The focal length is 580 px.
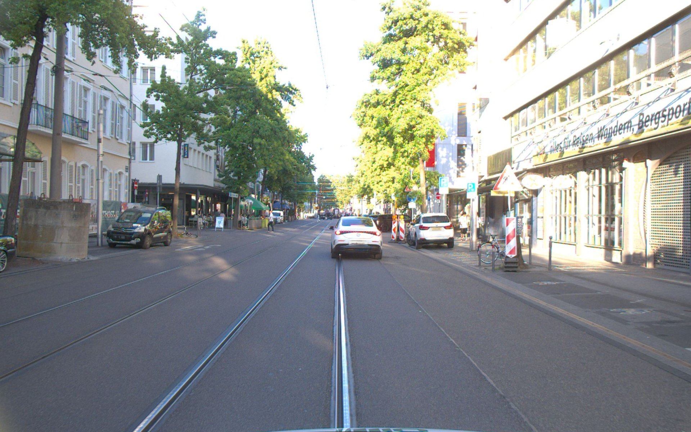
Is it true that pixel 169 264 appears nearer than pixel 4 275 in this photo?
No

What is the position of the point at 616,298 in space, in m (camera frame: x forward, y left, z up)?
(11.14, -5.08, -1.58)

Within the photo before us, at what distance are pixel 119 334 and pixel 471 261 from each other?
49.3 ft

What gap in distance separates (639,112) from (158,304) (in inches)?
574

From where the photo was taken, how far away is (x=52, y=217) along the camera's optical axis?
19.1m

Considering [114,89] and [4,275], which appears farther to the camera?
[114,89]

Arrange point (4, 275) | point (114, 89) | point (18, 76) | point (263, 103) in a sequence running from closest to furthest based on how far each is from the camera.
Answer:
point (4, 275) < point (18, 76) < point (114, 89) < point (263, 103)

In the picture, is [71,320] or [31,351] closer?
[31,351]

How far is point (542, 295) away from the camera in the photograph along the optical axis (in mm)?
11901

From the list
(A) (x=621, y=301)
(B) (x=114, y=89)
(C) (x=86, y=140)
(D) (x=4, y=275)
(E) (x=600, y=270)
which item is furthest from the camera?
(B) (x=114, y=89)

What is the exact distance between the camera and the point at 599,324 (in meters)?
8.87

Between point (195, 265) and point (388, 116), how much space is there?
74.4 feet

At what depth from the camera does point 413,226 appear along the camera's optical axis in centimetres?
3115

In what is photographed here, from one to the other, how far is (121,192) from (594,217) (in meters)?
28.9

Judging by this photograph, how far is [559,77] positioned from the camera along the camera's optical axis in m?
23.7

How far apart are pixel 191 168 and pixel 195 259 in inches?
1447

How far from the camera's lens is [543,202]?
2685 centimetres

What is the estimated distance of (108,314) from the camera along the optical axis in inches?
346

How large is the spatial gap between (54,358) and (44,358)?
0.14 meters

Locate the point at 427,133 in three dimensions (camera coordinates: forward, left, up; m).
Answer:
(34.32, -4.48, 4.46)

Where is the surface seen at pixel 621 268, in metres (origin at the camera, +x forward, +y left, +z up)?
(16.99, -7.91, -1.56)

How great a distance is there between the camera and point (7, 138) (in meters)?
20.4

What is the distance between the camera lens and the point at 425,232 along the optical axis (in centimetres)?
2898
